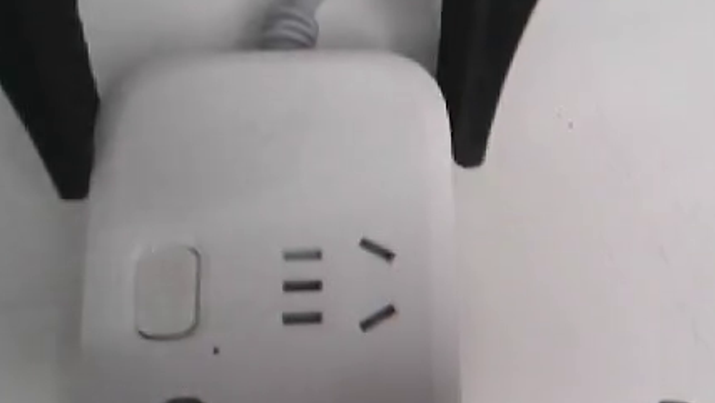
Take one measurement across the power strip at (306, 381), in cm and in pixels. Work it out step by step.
Real size ≈ 6.9 cm
Endpoints: (86, 392), (458, 375)
Size in the image = sqrt((458 - 86)^2 + (392 - 375)^2) = 372 px
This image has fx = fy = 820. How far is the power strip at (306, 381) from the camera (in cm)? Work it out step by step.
Distance from the camera = focal length * real size / size in the image = 820 * 6.9 / 372 = 15.2 cm
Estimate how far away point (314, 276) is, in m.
0.16
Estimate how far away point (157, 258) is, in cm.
15.7
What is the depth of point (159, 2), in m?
0.20
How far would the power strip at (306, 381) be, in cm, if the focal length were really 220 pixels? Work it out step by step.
Distance from the camera = focal length * real size / size in the image = 220 * 6.9 / 372 = 4.1 cm
